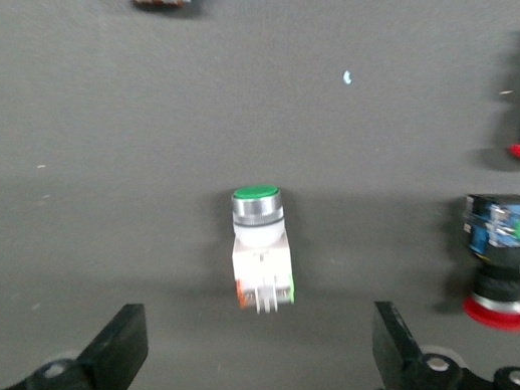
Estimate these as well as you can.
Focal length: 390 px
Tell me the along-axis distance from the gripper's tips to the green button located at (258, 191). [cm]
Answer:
about 5.3 centimeters
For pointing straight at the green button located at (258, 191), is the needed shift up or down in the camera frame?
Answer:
up
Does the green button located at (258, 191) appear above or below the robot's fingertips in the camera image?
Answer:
above
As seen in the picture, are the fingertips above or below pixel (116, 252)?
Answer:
below
